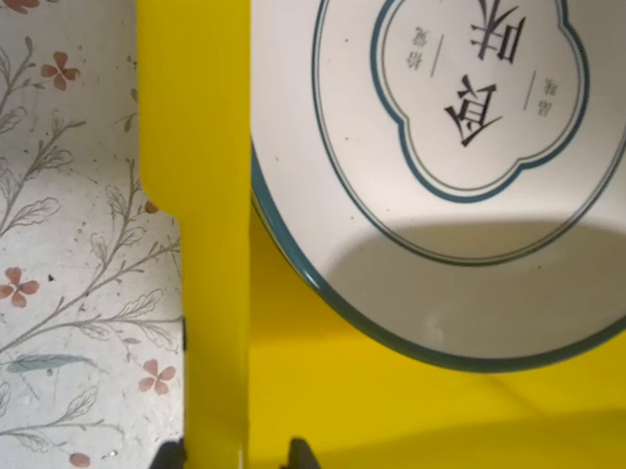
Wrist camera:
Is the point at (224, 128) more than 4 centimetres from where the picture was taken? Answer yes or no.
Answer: Yes.
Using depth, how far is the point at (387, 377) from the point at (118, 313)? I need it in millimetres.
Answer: 100 millimetres.
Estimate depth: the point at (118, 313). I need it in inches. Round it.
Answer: 7 inches.
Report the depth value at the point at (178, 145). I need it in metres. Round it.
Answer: 0.08 metres.
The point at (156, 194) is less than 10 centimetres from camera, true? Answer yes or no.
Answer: Yes.
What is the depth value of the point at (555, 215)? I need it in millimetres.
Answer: 203 millimetres.
